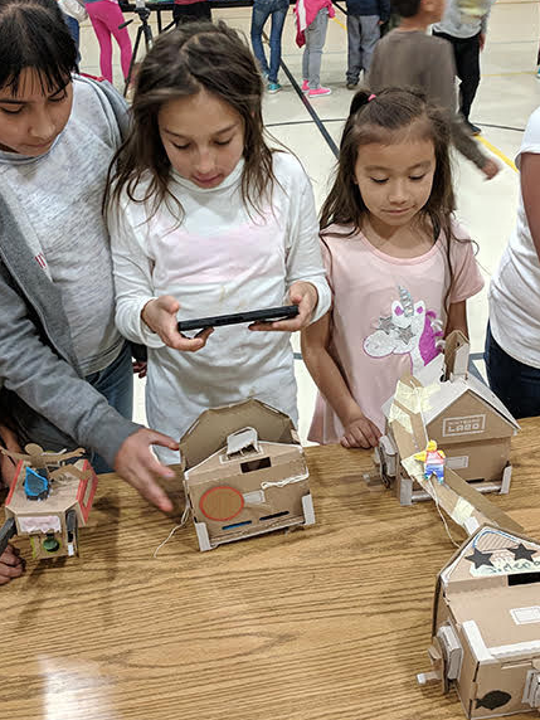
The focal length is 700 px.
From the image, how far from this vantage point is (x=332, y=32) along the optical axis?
9.10m

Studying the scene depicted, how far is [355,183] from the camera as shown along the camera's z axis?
133 cm

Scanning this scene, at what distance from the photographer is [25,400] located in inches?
42.5

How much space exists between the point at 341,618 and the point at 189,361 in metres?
0.55

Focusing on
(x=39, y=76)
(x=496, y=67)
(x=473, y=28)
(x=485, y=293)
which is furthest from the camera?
(x=496, y=67)

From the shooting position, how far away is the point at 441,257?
4.49ft

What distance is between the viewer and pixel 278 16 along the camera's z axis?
6.48 metres

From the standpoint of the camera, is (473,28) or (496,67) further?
(496,67)

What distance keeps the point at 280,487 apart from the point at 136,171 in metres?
0.55

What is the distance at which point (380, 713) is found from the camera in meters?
0.82

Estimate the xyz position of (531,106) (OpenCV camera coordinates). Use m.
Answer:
(2.17, -2.10, 5.76)

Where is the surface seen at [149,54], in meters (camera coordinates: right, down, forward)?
(-0.19, -0.48, 1.11)

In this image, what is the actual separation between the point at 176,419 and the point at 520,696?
0.77 metres

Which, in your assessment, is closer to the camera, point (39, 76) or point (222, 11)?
point (39, 76)

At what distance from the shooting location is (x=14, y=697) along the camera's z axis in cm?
86

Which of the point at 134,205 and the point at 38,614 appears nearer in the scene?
the point at 38,614

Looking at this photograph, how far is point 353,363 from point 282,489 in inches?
18.1

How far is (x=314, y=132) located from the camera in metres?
5.31

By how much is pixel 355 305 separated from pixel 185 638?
71 cm

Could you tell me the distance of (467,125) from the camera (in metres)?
4.90

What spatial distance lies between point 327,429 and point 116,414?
0.61 m

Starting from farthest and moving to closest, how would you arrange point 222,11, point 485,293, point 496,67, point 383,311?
1. point 222,11
2. point 496,67
3. point 485,293
4. point 383,311

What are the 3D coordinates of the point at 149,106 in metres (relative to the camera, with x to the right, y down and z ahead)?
(-0.18, -0.39, 1.06)
